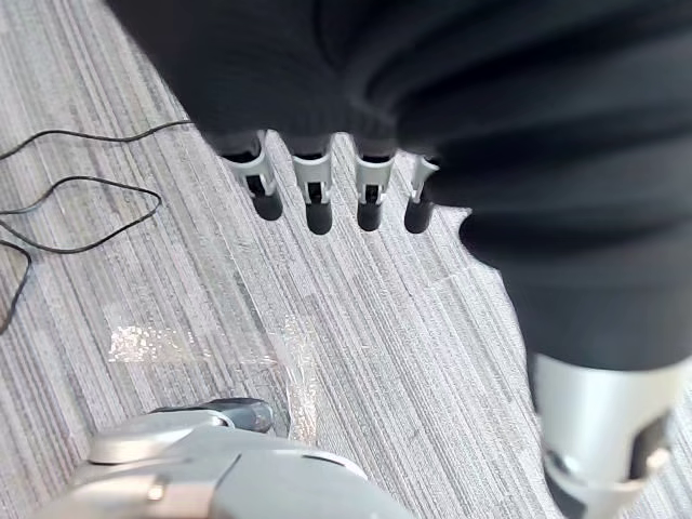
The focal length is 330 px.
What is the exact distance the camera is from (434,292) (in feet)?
2.346

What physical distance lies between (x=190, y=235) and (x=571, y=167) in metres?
0.603

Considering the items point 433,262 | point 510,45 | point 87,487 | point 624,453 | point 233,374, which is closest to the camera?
point 510,45

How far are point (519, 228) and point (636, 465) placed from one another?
11.0cm

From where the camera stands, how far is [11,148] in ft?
1.649

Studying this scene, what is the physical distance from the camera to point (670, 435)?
89.3 cm

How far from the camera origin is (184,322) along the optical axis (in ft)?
1.736

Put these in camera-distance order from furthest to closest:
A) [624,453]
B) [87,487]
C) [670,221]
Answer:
[87,487] > [624,453] > [670,221]

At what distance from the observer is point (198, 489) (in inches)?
7.91

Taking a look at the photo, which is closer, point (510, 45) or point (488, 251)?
point (510, 45)

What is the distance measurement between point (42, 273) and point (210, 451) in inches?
17.62

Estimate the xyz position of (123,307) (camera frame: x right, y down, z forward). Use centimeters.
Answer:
(-35.8, 5.7, 50.5)

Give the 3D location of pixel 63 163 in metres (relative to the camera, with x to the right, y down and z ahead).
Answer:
(-0.470, -0.172, 0.523)

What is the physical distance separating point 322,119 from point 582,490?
15.9cm

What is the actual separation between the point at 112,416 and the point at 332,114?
58.2 cm

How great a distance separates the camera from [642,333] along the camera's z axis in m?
0.089

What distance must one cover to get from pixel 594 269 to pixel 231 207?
603 millimetres

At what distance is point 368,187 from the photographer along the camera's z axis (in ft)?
0.484

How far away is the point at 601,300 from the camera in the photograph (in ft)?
0.285

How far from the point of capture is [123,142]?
22.00 inches

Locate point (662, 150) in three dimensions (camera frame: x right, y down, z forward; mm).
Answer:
(58, -23, 61)

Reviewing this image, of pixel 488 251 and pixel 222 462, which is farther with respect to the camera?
pixel 222 462

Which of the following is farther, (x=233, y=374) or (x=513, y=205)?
(x=233, y=374)
